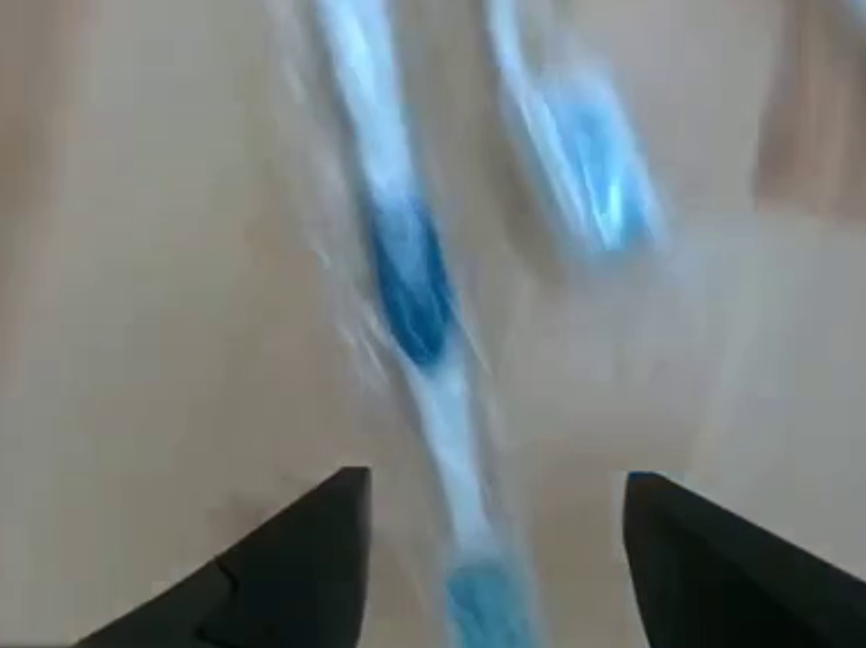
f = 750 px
Prompt: Is the wrapped toothbrush @ (426, 394) leftwards compared to the claw?
Response: Yes

Prompt: fingertips to the wrapped toothbrush @ (426, 394), forward component along the gripper's axis only? I need it in mm.
Response: 39 millimeters from the fingertips.

